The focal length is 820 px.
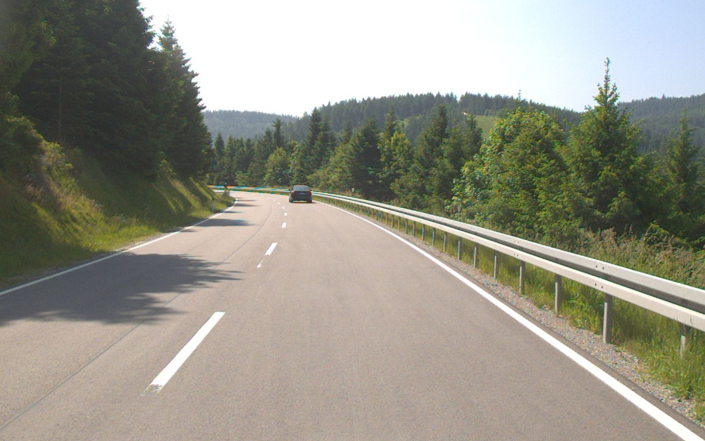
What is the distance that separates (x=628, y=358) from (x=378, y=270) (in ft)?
25.4

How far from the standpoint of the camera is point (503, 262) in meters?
14.7

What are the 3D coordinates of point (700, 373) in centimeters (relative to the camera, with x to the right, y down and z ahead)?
(269, 112, 638)

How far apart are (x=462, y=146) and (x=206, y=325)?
5703cm

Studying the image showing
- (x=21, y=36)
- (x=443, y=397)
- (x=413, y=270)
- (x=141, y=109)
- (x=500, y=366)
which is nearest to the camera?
(x=443, y=397)

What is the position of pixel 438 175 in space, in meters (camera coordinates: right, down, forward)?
(5.70, -2.87, 54.50)

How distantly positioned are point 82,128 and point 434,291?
26971 mm

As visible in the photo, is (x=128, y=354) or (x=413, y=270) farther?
(x=413, y=270)

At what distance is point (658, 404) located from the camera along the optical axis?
235 inches

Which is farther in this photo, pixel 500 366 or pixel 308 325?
pixel 308 325

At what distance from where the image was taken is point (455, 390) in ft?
20.8

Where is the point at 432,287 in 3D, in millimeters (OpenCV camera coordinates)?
(1240, 985, 12723)

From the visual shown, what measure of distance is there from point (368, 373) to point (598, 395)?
6.03 ft

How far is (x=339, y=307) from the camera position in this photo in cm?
1056

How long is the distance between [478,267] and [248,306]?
731 cm

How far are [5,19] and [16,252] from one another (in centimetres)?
607

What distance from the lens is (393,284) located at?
42.9 ft

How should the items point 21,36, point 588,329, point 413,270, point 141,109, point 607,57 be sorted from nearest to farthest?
point 588,329, point 413,270, point 21,36, point 607,57, point 141,109

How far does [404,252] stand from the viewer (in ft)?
63.9

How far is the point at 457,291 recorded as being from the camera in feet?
40.2

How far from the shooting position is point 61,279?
1436cm

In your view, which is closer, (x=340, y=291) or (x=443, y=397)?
(x=443, y=397)

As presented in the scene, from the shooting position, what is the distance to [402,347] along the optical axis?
795cm
